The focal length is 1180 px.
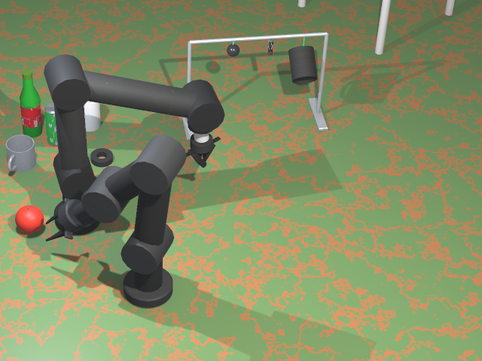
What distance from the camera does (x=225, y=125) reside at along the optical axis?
3.770m

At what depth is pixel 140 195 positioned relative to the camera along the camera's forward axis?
9.690 feet

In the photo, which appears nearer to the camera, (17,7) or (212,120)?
(212,120)

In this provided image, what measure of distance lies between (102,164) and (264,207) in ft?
1.694

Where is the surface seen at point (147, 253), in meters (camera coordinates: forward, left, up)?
(3.042, 0.242, -0.187)

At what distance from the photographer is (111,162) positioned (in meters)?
3.604

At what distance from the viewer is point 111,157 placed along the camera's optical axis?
360.2 centimetres

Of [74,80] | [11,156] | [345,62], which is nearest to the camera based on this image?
[74,80]

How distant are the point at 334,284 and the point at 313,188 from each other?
1.305 ft

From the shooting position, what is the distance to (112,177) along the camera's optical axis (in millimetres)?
2991

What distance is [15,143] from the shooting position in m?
3.585

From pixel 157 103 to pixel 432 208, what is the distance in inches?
36.15

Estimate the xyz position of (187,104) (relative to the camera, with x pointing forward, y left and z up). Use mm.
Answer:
(3212, 147, 208)

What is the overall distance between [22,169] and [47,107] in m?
0.205

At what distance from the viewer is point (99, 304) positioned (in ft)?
10.433

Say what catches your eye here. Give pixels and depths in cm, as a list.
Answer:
- bottle [30,107]: 360.4 cm

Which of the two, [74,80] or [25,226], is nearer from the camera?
[74,80]

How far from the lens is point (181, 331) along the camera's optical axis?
3.122m
